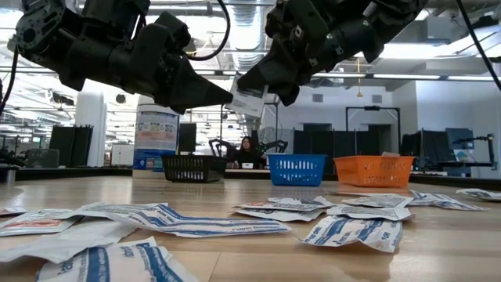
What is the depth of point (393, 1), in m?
0.344
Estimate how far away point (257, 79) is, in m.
0.337
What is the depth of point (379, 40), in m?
0.361
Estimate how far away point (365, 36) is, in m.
0.354
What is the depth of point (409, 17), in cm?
34.9
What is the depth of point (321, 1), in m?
0.365
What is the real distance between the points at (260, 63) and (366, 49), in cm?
17.0
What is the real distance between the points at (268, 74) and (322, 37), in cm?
8.6
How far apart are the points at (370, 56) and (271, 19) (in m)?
0.158
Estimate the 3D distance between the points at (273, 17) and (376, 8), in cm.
14.7
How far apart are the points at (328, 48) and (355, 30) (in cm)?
4.7
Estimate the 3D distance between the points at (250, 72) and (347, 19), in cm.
15.6
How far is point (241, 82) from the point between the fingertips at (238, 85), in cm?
1.0
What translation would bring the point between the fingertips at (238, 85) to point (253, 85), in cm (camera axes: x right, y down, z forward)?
2.0, 0.2, -0.7
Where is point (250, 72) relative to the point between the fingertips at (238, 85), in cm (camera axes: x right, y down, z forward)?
1.6, -1.6, -1.0
